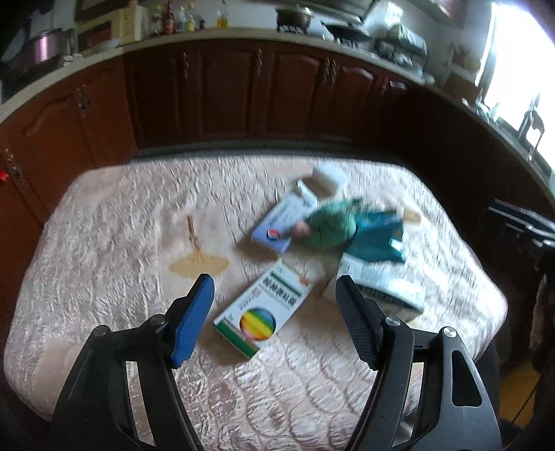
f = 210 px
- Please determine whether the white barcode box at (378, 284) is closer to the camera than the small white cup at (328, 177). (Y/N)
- Y
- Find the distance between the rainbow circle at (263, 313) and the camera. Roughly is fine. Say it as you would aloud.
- one hundred ninety-three millimetres
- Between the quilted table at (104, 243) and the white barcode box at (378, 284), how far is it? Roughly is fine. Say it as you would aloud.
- three hundred fifty-six millimetres
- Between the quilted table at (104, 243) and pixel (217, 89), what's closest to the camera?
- the quilted table at (104, 243)
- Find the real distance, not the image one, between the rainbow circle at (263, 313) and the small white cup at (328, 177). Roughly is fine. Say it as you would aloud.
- two hundred forty-four millimetres
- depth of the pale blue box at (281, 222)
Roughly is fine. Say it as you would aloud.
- two hundred eighty-two millimetres
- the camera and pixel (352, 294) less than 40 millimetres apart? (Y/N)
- N
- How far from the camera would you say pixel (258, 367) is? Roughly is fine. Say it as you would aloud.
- one hundred seventy-seven millimetres
